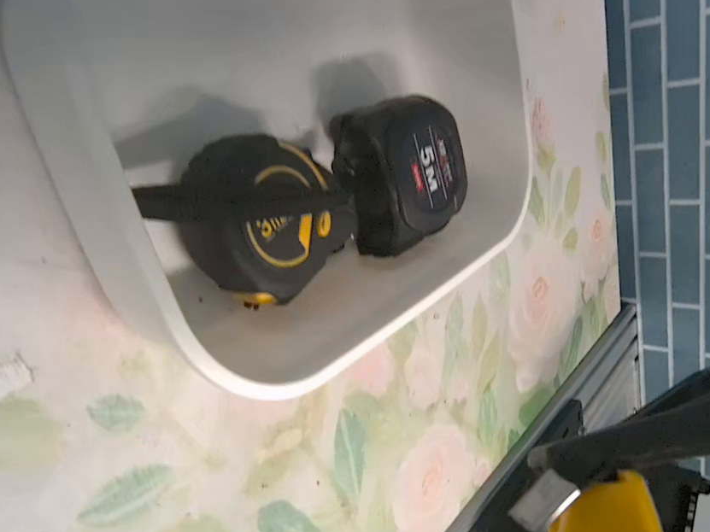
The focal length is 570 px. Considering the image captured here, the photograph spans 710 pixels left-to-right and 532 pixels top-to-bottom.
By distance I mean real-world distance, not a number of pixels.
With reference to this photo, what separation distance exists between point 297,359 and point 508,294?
0.872ft

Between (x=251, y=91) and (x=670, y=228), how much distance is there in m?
0.55

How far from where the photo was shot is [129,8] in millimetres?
243

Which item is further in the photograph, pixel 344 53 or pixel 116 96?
pixel 344 53

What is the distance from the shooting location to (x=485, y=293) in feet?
1.42

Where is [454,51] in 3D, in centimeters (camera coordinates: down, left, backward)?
(-11.6, -6.1, -34.1)

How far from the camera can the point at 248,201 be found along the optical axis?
23.8cm

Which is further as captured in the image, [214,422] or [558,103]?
[558,103]

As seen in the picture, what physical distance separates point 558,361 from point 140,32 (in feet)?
1.42

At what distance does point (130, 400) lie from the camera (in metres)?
0.25

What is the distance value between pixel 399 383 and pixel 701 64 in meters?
0.48

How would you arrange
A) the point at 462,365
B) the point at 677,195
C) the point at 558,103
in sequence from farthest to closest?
the point at 677,195
the point at 558,103
the point at 462,365

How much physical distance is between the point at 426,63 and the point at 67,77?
22.9 cm

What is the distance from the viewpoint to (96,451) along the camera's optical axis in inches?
9.53

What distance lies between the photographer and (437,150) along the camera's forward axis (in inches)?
12.16

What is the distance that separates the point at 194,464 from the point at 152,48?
0.526ft

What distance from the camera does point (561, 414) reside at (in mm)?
522

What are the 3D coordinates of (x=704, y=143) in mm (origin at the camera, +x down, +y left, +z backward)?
(-129, -389, -582)

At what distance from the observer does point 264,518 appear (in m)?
0.30

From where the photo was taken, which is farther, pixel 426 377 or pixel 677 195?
pixel 677 195

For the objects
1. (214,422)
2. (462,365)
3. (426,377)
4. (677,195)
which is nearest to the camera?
(214,422)

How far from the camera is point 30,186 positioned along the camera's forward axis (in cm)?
22.6

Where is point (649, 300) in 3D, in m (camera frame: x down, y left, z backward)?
(0.042, -0.380, -0.678)
